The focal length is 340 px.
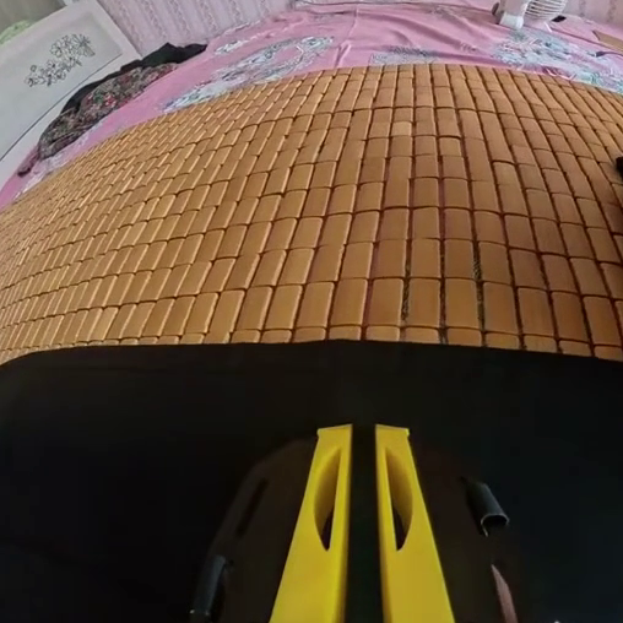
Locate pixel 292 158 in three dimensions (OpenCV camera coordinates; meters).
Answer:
(-0.024, -0.169, 0.377)

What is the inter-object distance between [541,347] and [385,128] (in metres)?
0.305

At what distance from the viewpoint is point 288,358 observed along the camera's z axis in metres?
0.220

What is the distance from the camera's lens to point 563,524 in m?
0.116

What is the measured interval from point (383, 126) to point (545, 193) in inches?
7.63

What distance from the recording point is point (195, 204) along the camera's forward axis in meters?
0.383

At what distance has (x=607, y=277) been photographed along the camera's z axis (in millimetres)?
198

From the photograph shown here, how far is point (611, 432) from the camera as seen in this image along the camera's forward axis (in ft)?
0.442

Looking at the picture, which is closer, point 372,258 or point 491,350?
point 491,350

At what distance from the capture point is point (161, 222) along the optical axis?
38.4 centimetres

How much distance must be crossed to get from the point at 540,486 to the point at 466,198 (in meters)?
0.231

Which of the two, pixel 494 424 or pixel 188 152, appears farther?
pixel 188 152

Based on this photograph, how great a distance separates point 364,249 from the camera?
0.268m

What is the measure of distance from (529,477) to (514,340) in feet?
0.278

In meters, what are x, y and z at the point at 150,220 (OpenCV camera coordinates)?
(-0.189, -0.117, 0.397)

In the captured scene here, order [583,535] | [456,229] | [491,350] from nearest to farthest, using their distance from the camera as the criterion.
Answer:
[583,535], [491,350], [456,229]

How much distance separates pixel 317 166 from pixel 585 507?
1.191 ft

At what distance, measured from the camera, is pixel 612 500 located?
0.372 ft

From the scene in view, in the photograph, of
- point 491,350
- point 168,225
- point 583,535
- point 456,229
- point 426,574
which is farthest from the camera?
point 168,225

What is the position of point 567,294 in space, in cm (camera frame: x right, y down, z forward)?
(17.0, -2.4, 19.8)

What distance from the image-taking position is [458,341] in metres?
0.197

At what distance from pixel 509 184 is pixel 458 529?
304mm

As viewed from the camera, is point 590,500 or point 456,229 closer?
point 590,500
